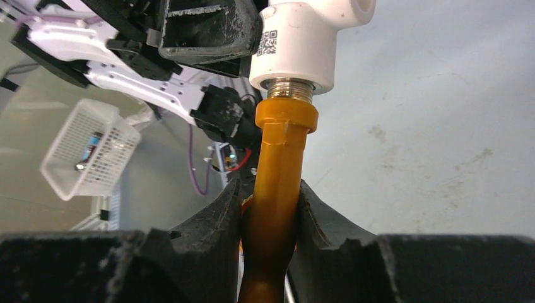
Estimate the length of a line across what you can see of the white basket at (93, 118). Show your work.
Real span ≈ 26.6 cm
Edges: (64, 199), (115, 106)
Span in the image = √((115 - 64)² + (199 - 106)²) = 106 px
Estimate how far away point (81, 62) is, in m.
0.422
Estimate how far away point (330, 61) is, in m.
0.112
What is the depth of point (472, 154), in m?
0.365
